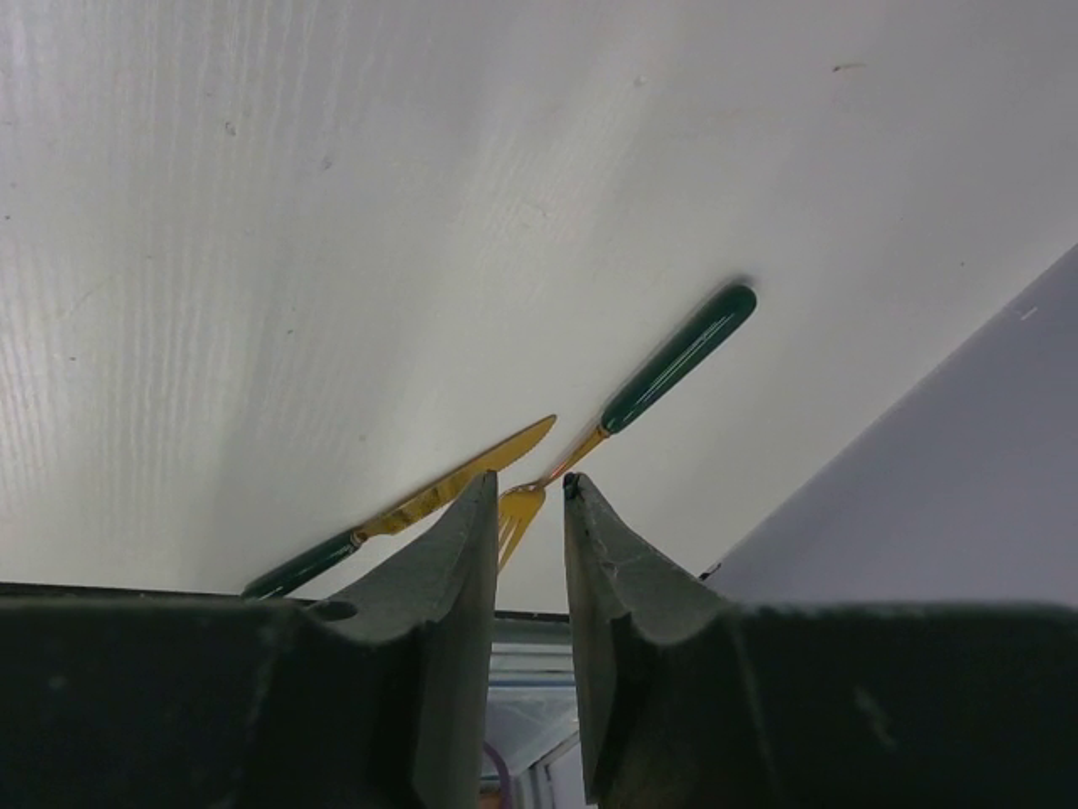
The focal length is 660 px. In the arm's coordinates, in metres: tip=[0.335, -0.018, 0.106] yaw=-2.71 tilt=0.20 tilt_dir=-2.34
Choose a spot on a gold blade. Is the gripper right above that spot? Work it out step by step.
Gold blade: at (425, 501)
Where the gripper would land: (476, 250)
Offset right in the picture ~ -0.033 m
Offset up in the picture ~ -0.131 m
Picture right, in the arm's axes = (cos(yaw), sin(yaw)) = (cos(-2.71), sin(-2.71)) = (-0.908, -0.418)
Picture up, in the arm's axes = (-sin(yaw), cos(yaw)) = (0.418, -0.908)
Move = offset right * picture right + offset up * picture up = -0.033 * (-0.908, -0.418) + (-0.131) * (0.418, -0.908) = (-0.025, 0.133) m
Target = tip + move = (0.335, -0.018) + (-0.025, 0.133) = (0.310, 0.115) m
Length of the move = sqrt((-0.025)**2 + 0.133**2) = 0.135 m
Lined up (within 0.02 m)? 0.135 >= 0.02, so no
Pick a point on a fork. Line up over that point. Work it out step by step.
Fork: at (728, 310)
Where the gripper would land: (476, 250)
Offset right in the picture ~ 0.090 m
Offset up in the picture ~ -0.030 m
Picture right, in the arm's axes = (cos(yaw), sin(yaw)) = (cos(-2.71), sin(-2.71)) = (-0.908, -0.418)
Picture up, in the arm's axes = (-sin(yaw), cos(yaw)) = (0.418, -0.908)
Move = offset right * picture right + offset up * picture up = 0.090 * (-0.908, -0.418) + (-0.030) * (0.418, -0.908) = (-0.094, -0.010) m
Target = tip + move = (0.335, -0.018) + (-0.094, -0.010) = (0.241, -0.028) m
Length of the move = sqrt((-0.094)**2 + (-0.010)**2) = 0.095 m
Lined up to begin with (within 0.02 m)? 0.095 >= 0.02, so no
